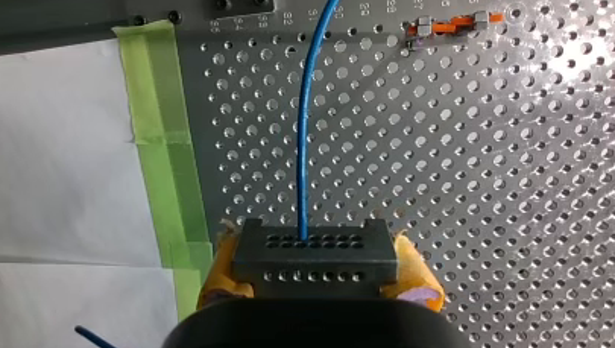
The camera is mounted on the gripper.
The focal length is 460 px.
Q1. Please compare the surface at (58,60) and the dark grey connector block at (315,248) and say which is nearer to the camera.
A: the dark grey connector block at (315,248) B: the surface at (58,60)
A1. A

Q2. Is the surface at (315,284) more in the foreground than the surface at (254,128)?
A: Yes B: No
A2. A

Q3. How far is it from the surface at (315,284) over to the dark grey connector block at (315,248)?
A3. 9 millimeters.

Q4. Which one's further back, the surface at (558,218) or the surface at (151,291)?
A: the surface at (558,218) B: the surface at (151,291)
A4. B

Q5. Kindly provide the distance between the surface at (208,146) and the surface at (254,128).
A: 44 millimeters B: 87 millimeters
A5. A

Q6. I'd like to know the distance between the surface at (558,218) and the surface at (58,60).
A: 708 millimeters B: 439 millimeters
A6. B

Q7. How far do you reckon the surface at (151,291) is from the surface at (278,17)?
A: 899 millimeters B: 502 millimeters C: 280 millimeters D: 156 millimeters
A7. C

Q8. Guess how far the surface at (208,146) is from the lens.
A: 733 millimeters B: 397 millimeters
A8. B

